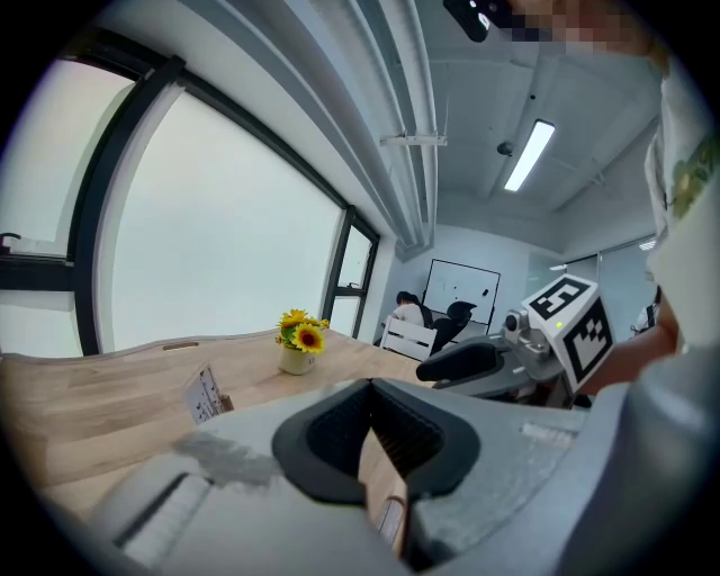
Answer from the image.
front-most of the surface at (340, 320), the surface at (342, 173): surface at (342, 173)
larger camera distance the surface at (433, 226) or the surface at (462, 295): surface at (462, 295)
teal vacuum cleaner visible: no
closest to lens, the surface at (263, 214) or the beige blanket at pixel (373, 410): not in this picture
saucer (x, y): no saucer in this image
